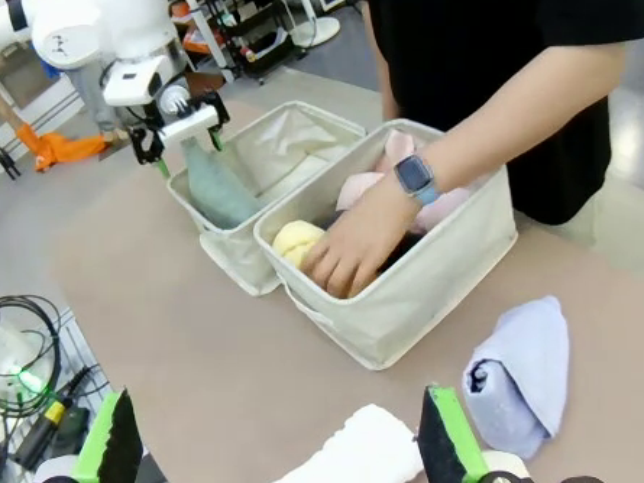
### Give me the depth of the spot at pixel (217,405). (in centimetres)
In camera coordinates, the spot at pixel (217,405) has a depth of 67.6 centimetres.

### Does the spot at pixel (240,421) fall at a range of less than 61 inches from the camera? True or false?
True

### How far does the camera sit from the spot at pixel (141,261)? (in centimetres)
The range from the camera to the spot at pixel (141,261) is 94.2 centimetres.

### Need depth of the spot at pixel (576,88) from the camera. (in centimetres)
The z-distance from the camera to the spot at pixel (576,88) is 50.3 centimetres.

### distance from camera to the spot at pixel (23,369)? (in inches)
The spot at pixel (23,369) has a depth from the camera of 37.5 inches.

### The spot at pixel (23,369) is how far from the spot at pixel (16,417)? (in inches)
Taking depth into account, the spot at pixel (16,417) and the spot at pixel (23,369) are 4.1 inches apart.

